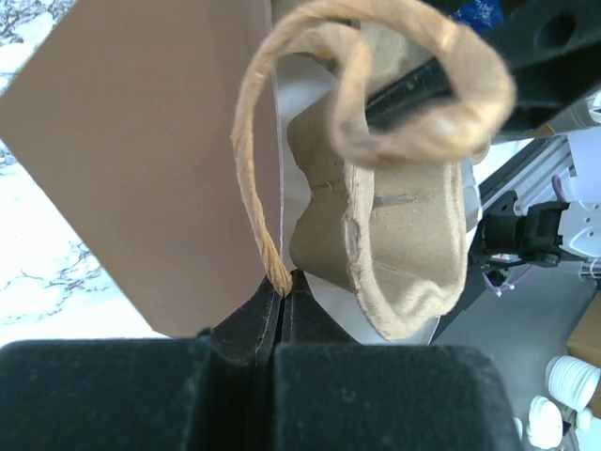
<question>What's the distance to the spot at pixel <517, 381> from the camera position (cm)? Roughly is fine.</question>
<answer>68cm</answer>
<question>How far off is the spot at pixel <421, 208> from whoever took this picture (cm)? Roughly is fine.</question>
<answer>16cm</answer>
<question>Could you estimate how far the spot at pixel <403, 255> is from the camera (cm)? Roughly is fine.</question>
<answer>15cm</answer>
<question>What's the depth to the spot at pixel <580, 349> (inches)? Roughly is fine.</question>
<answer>29in</answer>
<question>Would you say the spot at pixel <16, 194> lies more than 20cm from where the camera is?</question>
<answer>yep</answer>
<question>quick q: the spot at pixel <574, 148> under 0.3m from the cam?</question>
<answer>nope</answer>
